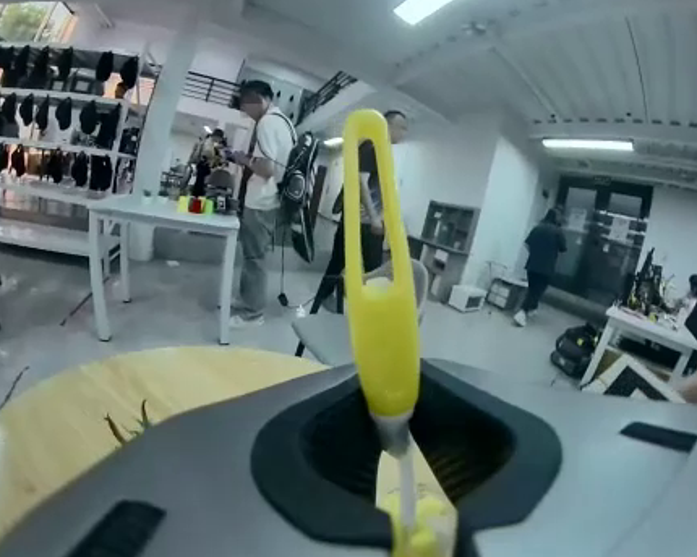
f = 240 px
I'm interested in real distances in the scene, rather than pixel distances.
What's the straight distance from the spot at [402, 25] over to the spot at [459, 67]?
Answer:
0.85 m
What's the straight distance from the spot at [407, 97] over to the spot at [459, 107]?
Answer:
0.90 m
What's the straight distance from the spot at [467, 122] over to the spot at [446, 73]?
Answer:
0.92 m
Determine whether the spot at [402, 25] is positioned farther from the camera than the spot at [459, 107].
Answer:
No
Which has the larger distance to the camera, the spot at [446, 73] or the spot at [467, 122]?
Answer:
The spot at [467, 122]
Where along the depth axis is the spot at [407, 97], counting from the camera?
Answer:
2.70 m
